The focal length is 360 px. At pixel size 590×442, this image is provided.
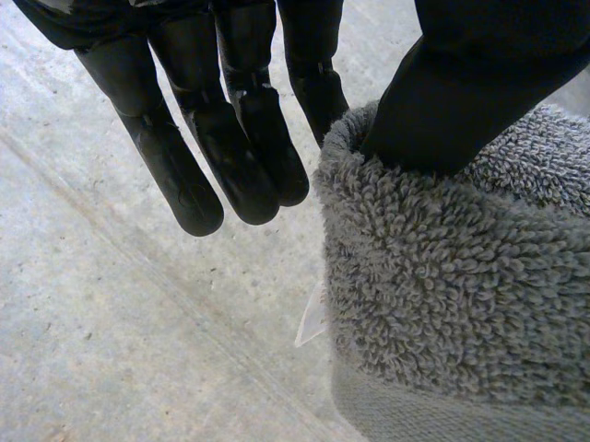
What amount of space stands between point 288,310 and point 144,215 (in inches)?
12.44

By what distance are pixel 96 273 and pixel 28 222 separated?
0.458 ft

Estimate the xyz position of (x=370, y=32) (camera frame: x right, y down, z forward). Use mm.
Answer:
(214, -554, 1039)

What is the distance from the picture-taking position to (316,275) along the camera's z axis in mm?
718

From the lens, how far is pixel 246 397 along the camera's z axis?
0.602m

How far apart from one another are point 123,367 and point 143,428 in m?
0.095

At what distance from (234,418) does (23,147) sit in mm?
592

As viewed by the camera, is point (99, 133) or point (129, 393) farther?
point (99, 133)

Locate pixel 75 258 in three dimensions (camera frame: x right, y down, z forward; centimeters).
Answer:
(-36.7, 5.7, 59.7)

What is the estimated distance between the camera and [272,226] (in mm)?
729

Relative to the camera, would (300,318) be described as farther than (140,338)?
Yes

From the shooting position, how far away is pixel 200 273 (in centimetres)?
65.1

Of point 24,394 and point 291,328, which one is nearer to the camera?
point 24,394

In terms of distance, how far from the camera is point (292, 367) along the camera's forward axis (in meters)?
0.641

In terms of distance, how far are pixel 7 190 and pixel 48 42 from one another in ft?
1.074

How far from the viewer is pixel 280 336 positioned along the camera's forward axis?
25.77 inches

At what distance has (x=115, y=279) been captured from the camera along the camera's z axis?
0.604 m

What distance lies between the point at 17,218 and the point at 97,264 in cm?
14.7

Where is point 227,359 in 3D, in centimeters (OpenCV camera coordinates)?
(-11.7, 23.1, 61.4)

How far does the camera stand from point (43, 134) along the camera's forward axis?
651 mm

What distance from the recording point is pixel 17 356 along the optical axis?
0.526m
